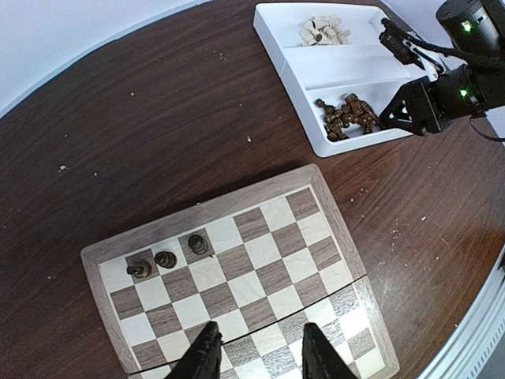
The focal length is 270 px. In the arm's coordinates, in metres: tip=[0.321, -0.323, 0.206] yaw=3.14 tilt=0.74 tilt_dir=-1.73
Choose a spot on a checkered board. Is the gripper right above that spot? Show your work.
Checkered board: pixel (272, 260)
Where the gripper would land: (238, 300)
Error right in the image ≈ 0.034 m
Error up in the image ≈ 0.041 m
Image right, in the arm's axes = (cos(yaw), sin(yaw)) = (cos(3.14), sin(3.14)) = (-1.000, 0.002)
Image up, in the arm's axes = (-sin(yaw), cos(yaw)) = (-0.002, -1.000)
Move = error right × image right + error up × image up = 0.034 × (-1.000, 0.002) + 0.041 × (-0.002, -1.000) = (-0.034, -0.041) m
Target = tip + move = (0.321, -0.323) + (-0.034, -0.041) = (0.287, -0.364) m
Distance to move = √((-0.034)² + (-0.041)²) = 0.053 m
Lined up (within 0.02 m)? 0.053 ≥ 0.02, so no
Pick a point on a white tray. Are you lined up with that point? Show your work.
White tray: pixel (361, 67)
Where the gripper would land: (238, 300)
Error right in the image ≈ 0.194 m
Error up in the image ≈ 0.348 m
Image right, in the arm's axes = (cos(yaw), sin(yaw)) = (cos(3.14), sin(3.14)) = (-1.000, 0.002)
Image up, in the arm's axes = (-sin(yaw), cos(yaw)) = (-0.002, -1.000)
Move = error right × image right + error up × image up = 0.194 × (-1.000, 0.002) + 0.348 × (-0.002, -1.000) = (-0.195, -0.348) m
Target = tip + move = (0.321, -0.323) + (-0.195, -0.348) = (0.126, -0.671) m
Distance to move = √((-0.195)² + (-0.348)²) = 0.399 m
Lined up (within 0.02 m)? 0.399 ≥ 0.02, so no
